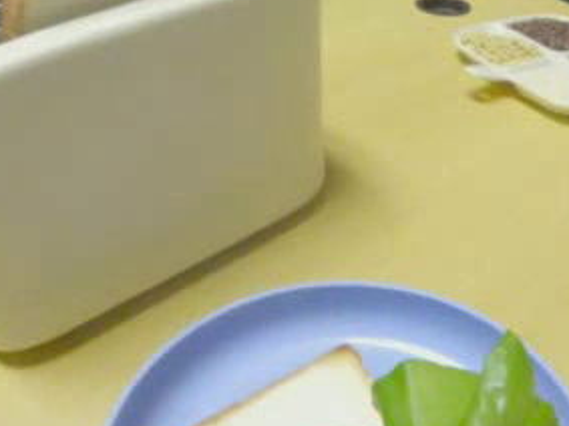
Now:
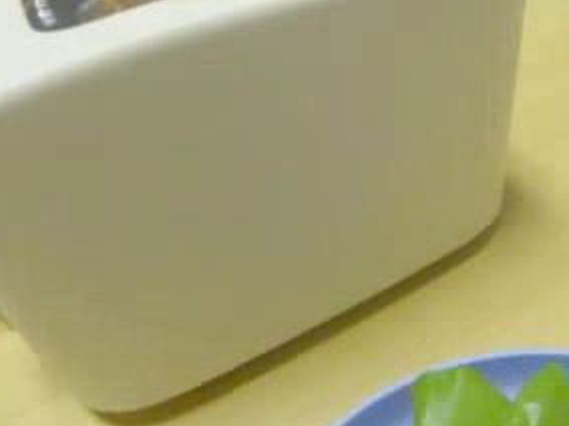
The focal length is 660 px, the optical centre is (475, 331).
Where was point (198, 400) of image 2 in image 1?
[79, 340]
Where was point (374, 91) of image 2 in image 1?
[199, 88]
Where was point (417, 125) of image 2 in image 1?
[236, 113]
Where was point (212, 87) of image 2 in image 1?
[79, 88]
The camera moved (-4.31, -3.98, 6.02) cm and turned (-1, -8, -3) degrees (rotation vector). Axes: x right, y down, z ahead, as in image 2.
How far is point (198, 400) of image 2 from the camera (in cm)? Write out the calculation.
In image 1: (79, 340)
Lens distortion: too large to triangulate
Depth by eye: about 26.0 cm
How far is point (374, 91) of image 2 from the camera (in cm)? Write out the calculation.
In image 1: (199, 88)
Lens distortion: too large to triangulate
Depth by eye: about 19.1 cm
